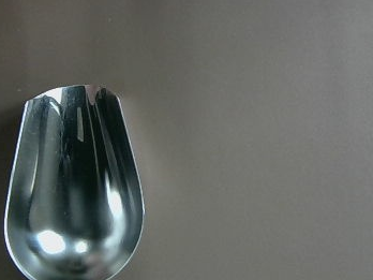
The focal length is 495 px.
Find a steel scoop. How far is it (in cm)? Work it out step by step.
Location: (76, 186)
Endpoints: (5, 211), (141, 230)
Apparent size = sqrt((141 - 5)^2 + (230 - 211)^2) = 137 px
Physical size ≈ 9.8 cm
Depth = focal length * physical size / apparent size = 495 * 9.8 / 137 = 35.4 cm
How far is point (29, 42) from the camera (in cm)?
39.2
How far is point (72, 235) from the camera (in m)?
0.358
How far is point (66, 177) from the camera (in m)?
0.365
